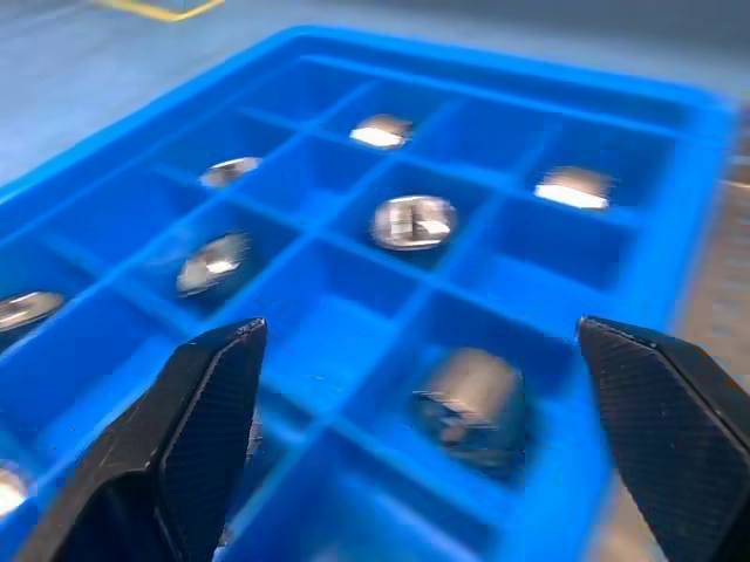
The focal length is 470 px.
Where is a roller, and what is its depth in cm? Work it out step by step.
Position in the image: (469, 392)
Edges: (430, 375), (524, 438)
Size in pixels = √((524 - 430)² + (438 - 375)²) = 113 px
True size ≈ 3.4 cm
Distance from the camera = focal length · true size / size in pixels = 470 · 3.4 / 113 = 14.1 cm
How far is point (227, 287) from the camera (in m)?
0.19
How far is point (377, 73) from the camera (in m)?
0.27
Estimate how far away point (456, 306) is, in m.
0.16
